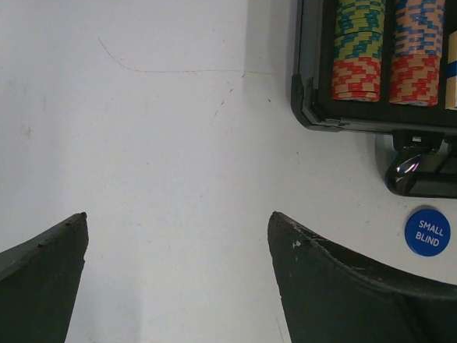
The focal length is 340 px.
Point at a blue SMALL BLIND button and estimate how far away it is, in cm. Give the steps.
Pixel: (426, 227)
Endpoints: (427, 209), (427, 256)
Apparent span = 256 - 209 = 47 px
Real span ≈ 4.8 cm
Depth = focal length * real span / apparent span = 340 * 4.8 / 47 = 34.7 cm
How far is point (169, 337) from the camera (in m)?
0.32
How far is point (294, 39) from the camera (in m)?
0.33
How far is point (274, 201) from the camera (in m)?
0.33
